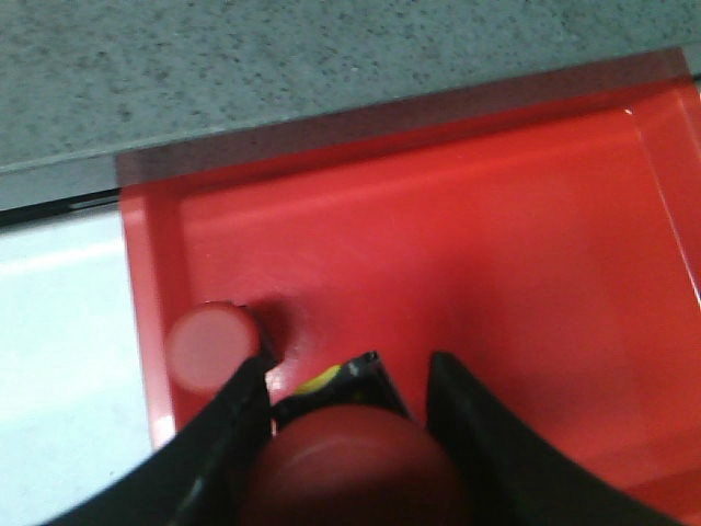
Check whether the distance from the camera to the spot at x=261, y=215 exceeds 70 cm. No
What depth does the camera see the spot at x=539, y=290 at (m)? 0.311 m
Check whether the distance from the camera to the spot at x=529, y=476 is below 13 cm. Yes
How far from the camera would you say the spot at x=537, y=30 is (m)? 0.245 m
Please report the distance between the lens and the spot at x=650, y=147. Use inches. 13.1 in
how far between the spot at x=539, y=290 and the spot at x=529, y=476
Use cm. 25.6 cm
